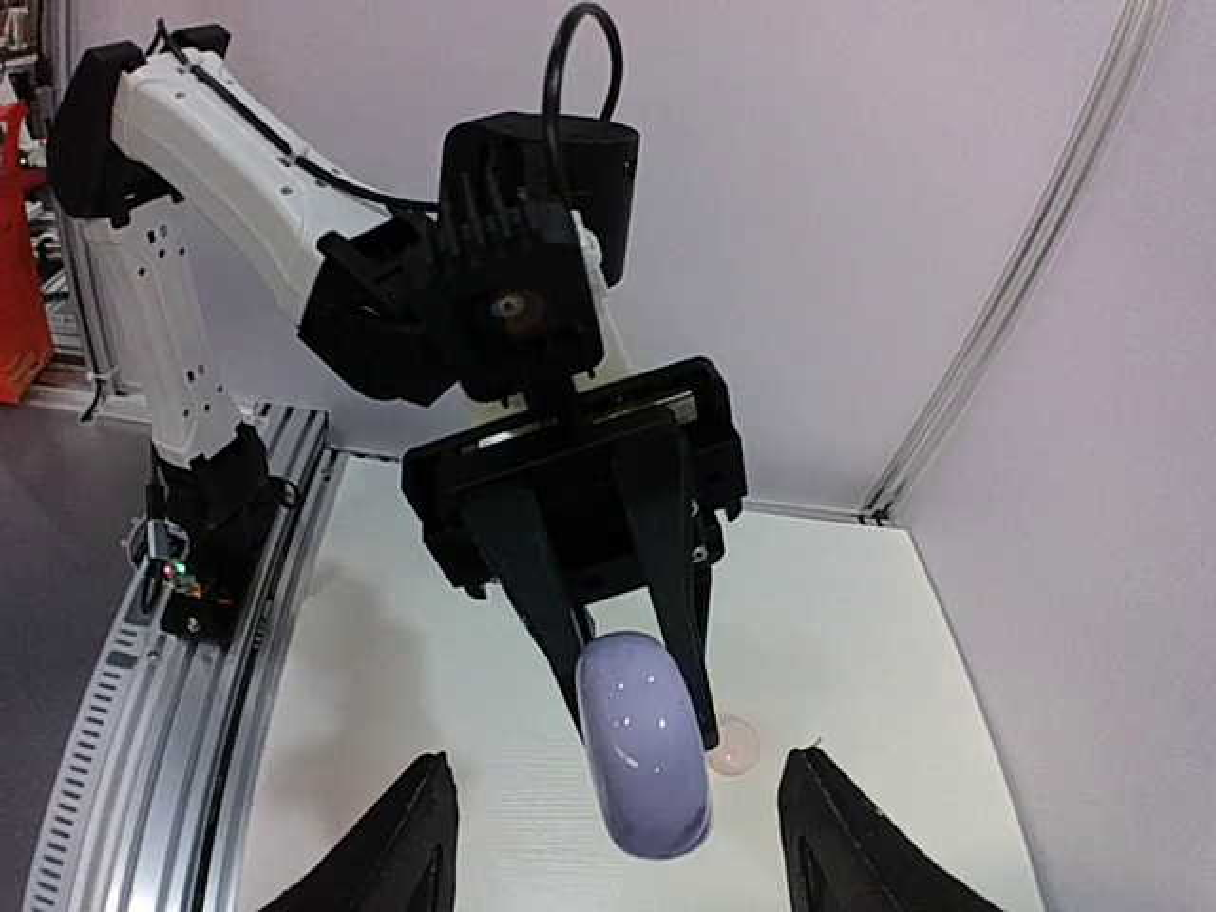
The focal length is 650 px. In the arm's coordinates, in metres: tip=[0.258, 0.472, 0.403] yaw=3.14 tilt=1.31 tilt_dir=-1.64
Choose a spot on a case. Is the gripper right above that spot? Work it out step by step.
Case: at (643, 760)
Spot straight below the gripper: (600, 812)
Offset right in the image: about 0.007 m
Offset up in the image: about 0.008 m
Image right, in the arm's axes = (cos(yaw), sin(yaw)) = (cos(3.14), sin(3.14)) = (-1.000, 0.002)
Image up, in the arm's axes = (-sin(yaw), cos(yaw)) = (-0.002, -1.000)
Move = offset right * image right + offset up * image up = 0.007 * (-1.000, 0.002) + 0.008 * (-0.002, -1.000) = (-0.007, -0.008) m
Target = tip + move = (0.258, 0.472) + (-0.007, -0.008) = (0.251, 0.464) m
Distance to move = sqrt((-0.007)^2 + (-0.008)^2) = 0.011 m
Lined up (within 0.02 m)? 0.011 < 0.02, so yes
